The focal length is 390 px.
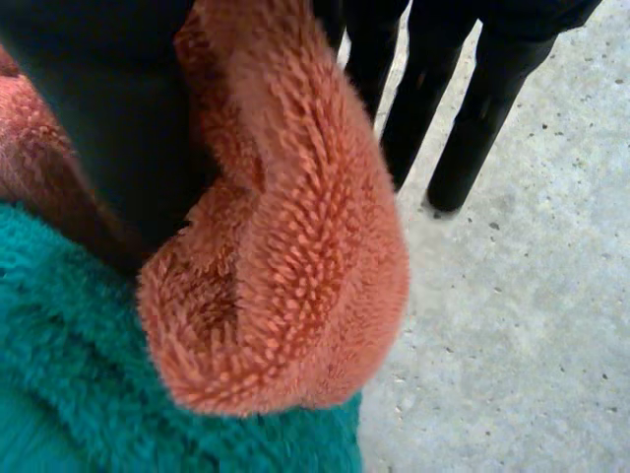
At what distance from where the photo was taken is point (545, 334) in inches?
18.98

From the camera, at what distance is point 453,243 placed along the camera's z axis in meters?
0.497

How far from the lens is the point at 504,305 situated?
1.601 ft

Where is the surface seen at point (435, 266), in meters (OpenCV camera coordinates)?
(0.159, 0.043, 0.498)

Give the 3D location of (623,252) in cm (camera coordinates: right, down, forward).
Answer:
(38.9, 2.4, 47.8)

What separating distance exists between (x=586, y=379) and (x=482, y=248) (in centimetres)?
20.3

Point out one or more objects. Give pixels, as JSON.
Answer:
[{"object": "orange cloth", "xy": [295, 277]}, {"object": "green cloth", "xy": [60, 384]}]

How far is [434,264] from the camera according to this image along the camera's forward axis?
1.633ft

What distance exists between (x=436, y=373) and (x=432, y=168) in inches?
10.34

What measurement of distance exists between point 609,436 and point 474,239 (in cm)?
28.6

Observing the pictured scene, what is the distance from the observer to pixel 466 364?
489mm

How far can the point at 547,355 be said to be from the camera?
1.577 feet

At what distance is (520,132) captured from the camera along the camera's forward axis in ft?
1.628

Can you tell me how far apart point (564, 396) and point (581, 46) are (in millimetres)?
444

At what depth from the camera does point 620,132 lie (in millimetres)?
485
